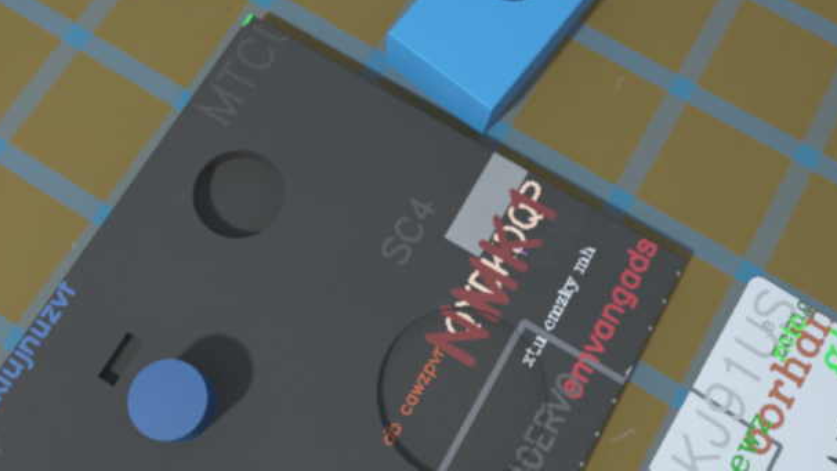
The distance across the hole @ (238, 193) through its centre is 3 cm.
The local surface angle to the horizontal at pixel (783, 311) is 0°.
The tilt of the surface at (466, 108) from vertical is 0°.
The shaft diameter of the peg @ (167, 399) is 2 cm.
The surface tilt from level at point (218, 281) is 0°.
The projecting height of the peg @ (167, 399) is 2 cm.
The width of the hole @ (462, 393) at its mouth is 5 cm.
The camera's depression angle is 77°.
